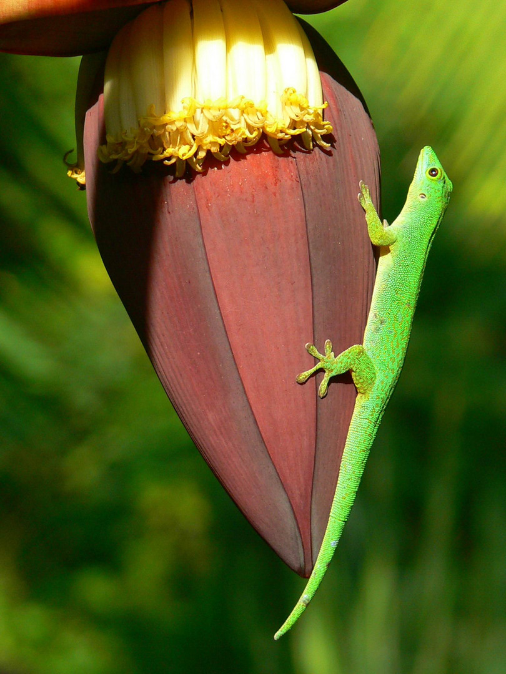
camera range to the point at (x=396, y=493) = 0.440 meters
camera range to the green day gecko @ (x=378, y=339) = 0.338 meters
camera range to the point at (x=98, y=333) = 0.409 meters
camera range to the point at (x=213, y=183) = 0.280 meters
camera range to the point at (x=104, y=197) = 0.290 meters
